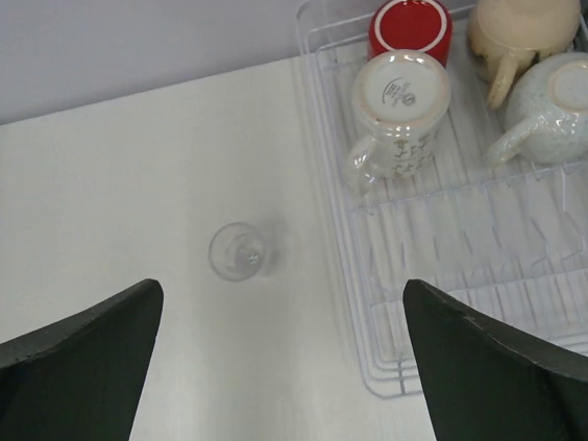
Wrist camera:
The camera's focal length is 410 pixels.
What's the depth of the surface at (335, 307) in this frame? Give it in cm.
47.4cm
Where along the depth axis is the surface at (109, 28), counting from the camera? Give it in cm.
47.2cm
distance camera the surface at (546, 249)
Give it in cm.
44.2cm
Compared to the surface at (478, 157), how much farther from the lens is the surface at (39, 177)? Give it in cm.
12.0cm
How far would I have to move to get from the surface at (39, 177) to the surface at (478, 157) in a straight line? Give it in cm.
60.3cm
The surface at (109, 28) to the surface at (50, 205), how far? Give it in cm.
26.8cm
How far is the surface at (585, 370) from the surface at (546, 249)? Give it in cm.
43.6cm
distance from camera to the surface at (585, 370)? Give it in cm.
6.9cm
